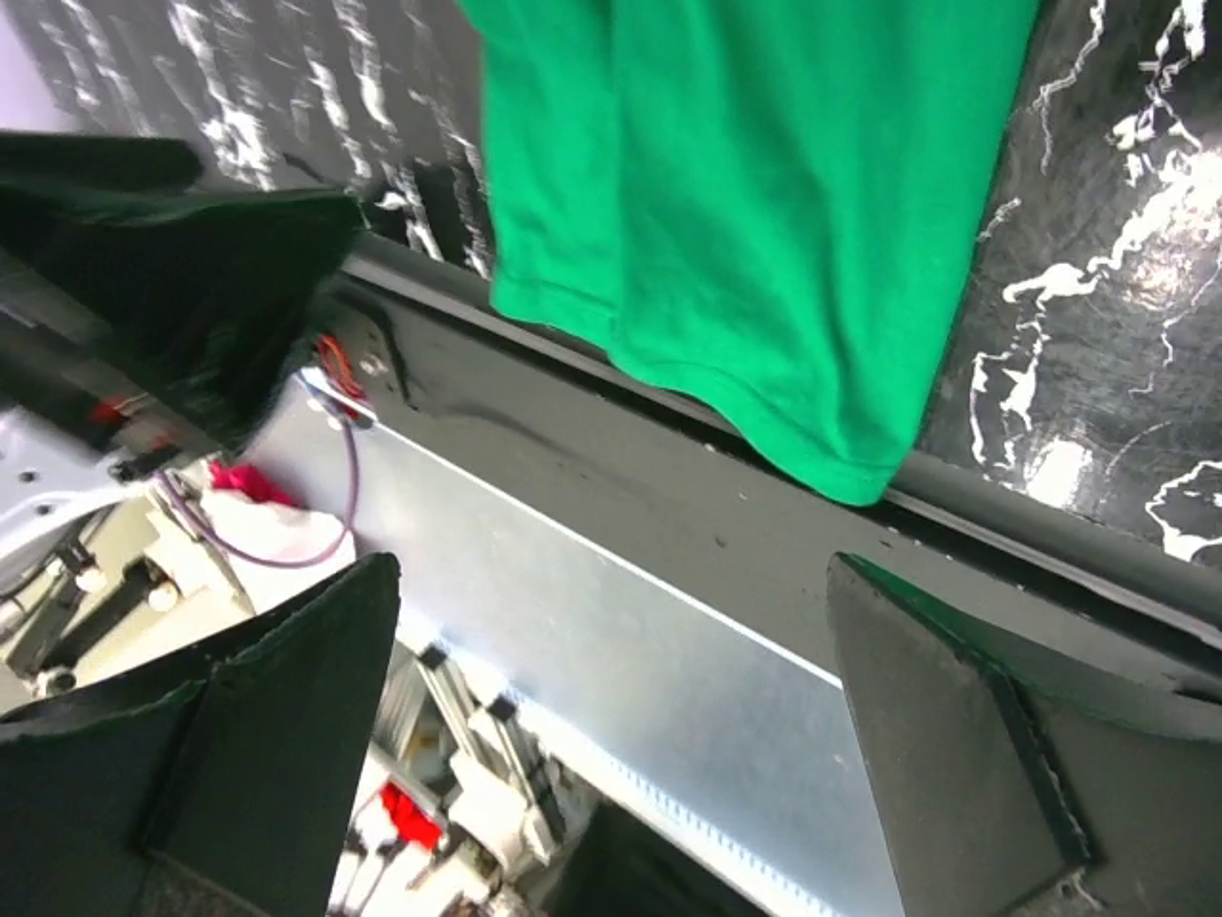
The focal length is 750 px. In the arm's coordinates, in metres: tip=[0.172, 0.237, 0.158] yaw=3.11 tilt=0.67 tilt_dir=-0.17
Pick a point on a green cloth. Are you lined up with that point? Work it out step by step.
Green cloth: pixel (739, 190)
Going straight down, the gripper lands at: (881, 287)
Error right in the image ≈ -0.046 m
Error up in the image ≈ 0.021 m
Image right, in the arm's axes = (cos(yaw), sin(yaw)) = (cos(3.11), sin(3.11)) = (-1.000, 0.032)
Image up, in the arm's axes = (-sin(yaw), cos(yaw)) = (-0.032, -1.000)
Move = error right × image right + error up × image up = -0.046 × (-1.000, 0.032) + 0.021 × (-0.032, -1.000) = (0.045, -0.022) m
Goal = tip + move = (0.172, 0.237) + (0.045, -0.022) = (0.217, 0.215) m
Distance to move = √(0.045² + (-0.022)²) = 0.050 m
Lined up (within 0.02 m)? 0.050 ≥ 0.02, so no
